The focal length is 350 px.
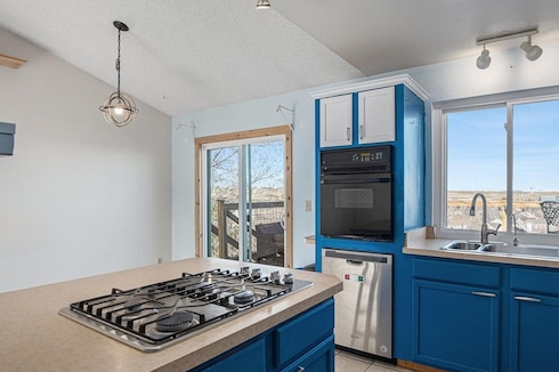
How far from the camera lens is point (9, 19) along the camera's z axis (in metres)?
3.65

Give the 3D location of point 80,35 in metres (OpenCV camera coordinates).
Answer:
(-1.97, -1.50, 3.68)

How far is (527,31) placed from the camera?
232 centimetres

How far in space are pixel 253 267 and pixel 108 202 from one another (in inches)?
136

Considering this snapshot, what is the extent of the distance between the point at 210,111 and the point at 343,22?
2835 millimetres

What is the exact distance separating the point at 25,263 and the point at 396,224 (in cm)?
386

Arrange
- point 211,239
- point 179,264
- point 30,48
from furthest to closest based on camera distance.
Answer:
1. point 211,239
2. point 30,48
3. point 179,264

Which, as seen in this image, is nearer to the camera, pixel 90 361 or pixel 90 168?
pixel 90 361

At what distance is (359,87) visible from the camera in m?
2.77

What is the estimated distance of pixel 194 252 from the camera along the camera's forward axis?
5.02 metres

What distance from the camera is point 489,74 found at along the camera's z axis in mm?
2737

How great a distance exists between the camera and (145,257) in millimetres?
4973

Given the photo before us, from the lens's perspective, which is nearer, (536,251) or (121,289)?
(121,289)

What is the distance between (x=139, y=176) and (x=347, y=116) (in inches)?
129

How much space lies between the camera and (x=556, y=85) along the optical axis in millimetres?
2476

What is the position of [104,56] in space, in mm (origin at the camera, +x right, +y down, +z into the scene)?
(-1887, -1406, 3985)

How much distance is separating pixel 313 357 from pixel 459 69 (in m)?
2.65

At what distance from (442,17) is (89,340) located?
8.36 feet

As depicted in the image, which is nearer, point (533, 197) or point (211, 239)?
point (533, 197)

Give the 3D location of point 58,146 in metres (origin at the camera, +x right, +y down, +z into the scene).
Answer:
(-2.50, -0.45, 4.22)

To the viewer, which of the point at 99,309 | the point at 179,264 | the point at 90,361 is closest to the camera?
the point at 90,361

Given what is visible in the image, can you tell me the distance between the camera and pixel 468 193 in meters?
2.94

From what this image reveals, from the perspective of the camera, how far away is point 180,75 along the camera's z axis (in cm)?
406
